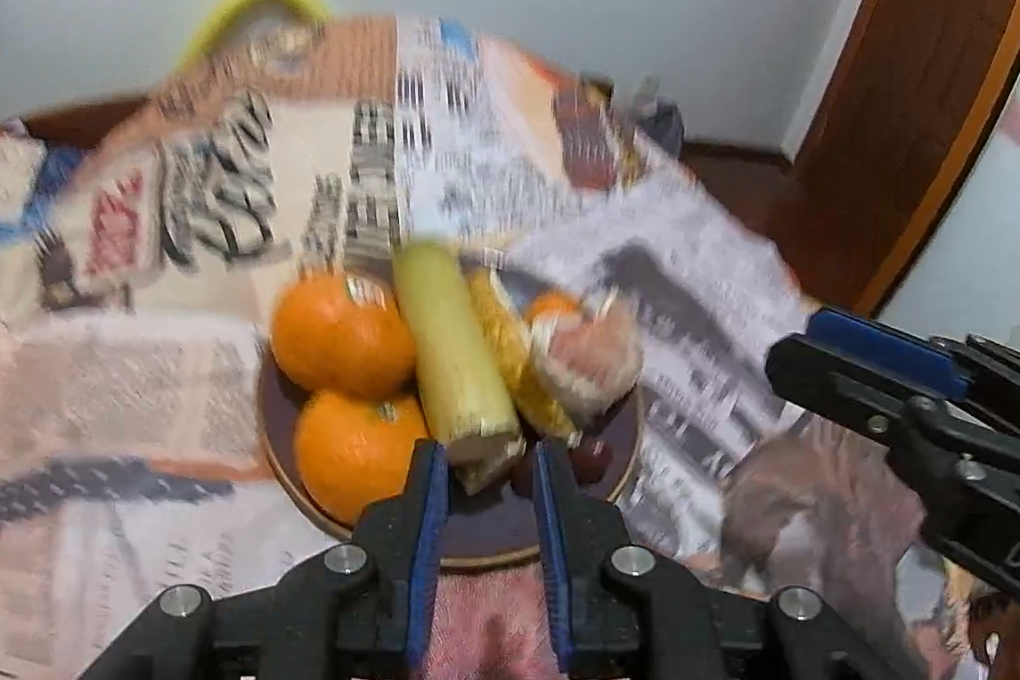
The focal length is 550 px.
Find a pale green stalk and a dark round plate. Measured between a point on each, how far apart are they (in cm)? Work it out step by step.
Pale green stalk: at (452, 356), depth ≈ 21.2 cm
Dark round plate: at (485, 530), depth ≈ 22.5 cm
Difference in the image plane ≈ 7.8 cm
Depth difference = 22.5 - 21.2 = 1.3 cm
Straight-line distance = sqrt(difference in the image plane^2 + depth difference^2) = sqrt(7.8^2 + 1.3^2) = 7.9 cm
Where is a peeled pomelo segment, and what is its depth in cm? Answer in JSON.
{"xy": [584, 356], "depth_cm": 23.6}
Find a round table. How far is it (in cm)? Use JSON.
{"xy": [49, 366], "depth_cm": 22.4}
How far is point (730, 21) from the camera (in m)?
1.639
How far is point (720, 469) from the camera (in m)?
0.272
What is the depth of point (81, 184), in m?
0.455
